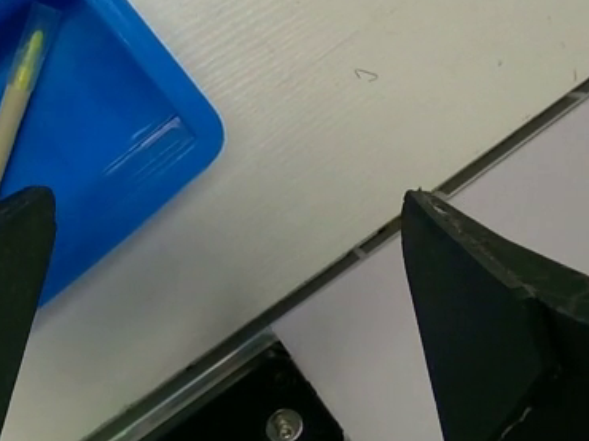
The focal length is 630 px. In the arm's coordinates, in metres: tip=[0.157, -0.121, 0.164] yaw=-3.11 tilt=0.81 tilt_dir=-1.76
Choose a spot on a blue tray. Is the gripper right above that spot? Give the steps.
Blue tray: at (120, 131)
Spot straight below the gripper: (189, 160)
Error right in the picture ≈ -0.023 m
Error up in the picture ≈ 0.003 m
Picture right, in the arm's axes = (cos(yaw), sin(yaw)) = (cos(-3.11), sin(-3.11)) = (-1.000, -0.032)
Picture up, in the arm's axes = (-sin(yaw), cos(yaw)) = (0.032, -1.000)
Move = error right · picture right + error up · picture up = -0.023 · (-1.000, -0.032) + 0.003 · (0.032, -1.000) = (0.023, -0.002) m
New position = tip + move = (0.157, -0.121) + (0.023, -0.002) = (0.180, -0.123) m
Distance to move = √(0.023² + (-0.002)²) = 0.023 m
Lined up (within 0.02 m)? 0.023 ≥ 0.02, so no
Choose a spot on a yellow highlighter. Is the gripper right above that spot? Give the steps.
Yellow highlighter: at (42, 24)
Spot straight below the gripper: (189, 160)
Error right in the picture ≈ -0.056 m
Error up in the picture ≈ 0.052 m
Picture right, in the arm's axes = (cos(yaw), sin(yaw)) = (cos(-3.11), sin(-3.11)) = (-1.000, -0.032)
Picture up, in the arm's axes = (-sin(yaw), cos(yaw)) = (0.032, -1.000)
Move = error right · picture right + error up · picture up = -0.056 · (-1.000, -0.032) + 0.052 · (0.032, -1.000) = (0.058, -0.050) m
New position = tip + move = (0.157, -0.121) + (0.058, -0.050) = (0.215, -0.171) m
Distance to move = √(0.058² + (-0.050)²) = 0.077 m
Lined up (within 0.02 m)? 0.077 ≥ 0.02, so no
